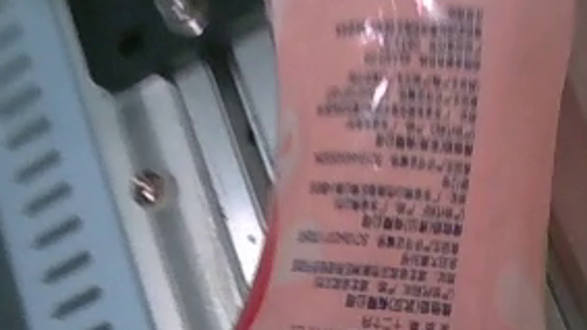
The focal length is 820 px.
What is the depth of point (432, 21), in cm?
14.3
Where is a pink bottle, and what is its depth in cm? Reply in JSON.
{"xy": [403, 297], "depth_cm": 14.0}
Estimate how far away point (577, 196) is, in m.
0.193
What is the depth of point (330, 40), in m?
0.148
